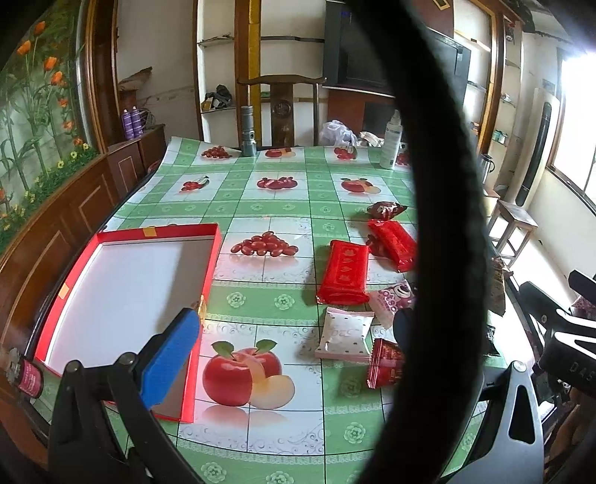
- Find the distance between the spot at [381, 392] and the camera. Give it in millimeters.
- 180 millimeters
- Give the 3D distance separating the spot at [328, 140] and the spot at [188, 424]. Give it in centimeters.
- 162.8 centimeters
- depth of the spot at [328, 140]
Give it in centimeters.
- 146.6 centimeters
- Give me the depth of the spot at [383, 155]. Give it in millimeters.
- 575 millimeters
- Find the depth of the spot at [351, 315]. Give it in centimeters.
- 24.1 centimeters
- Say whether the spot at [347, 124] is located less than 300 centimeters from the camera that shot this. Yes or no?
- Yes
